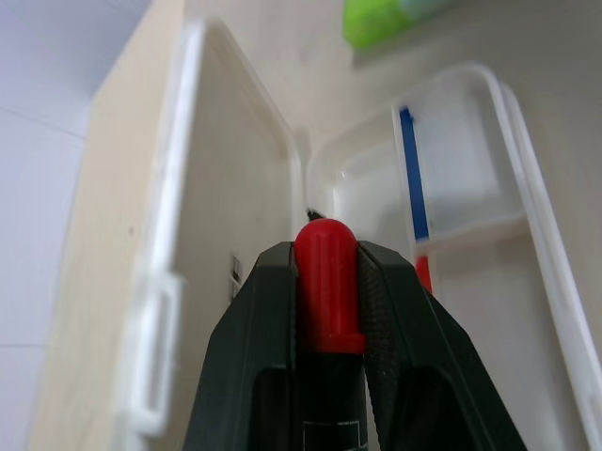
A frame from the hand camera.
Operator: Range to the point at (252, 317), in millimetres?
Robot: Roughly 64 millimetres.
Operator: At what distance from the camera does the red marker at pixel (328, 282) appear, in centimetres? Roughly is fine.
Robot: Roughly 8 centimetres.
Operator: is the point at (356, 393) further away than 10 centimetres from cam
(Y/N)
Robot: N.
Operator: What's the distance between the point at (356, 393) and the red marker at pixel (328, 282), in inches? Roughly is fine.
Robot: Roughly 1 inch.
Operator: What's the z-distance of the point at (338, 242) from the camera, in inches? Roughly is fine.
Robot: Roughly 3 inches.
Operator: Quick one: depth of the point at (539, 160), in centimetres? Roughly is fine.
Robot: Roughly 12 centimetres.
